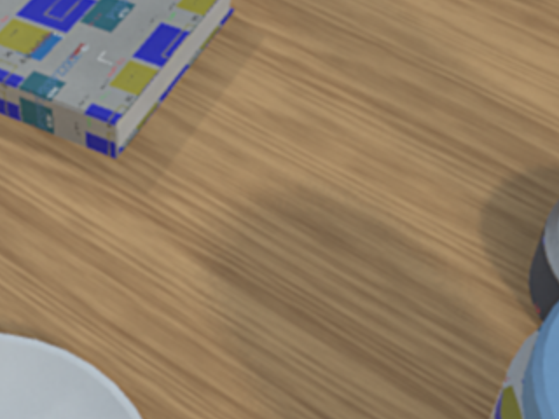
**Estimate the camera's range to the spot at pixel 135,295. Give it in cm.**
46.4 centimeters

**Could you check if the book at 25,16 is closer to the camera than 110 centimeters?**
yes

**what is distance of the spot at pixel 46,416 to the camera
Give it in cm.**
41.2 centimeters

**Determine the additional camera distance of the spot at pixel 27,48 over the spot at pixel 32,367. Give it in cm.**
11.4 centimeters

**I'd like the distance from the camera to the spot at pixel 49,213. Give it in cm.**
49.0 centimeters

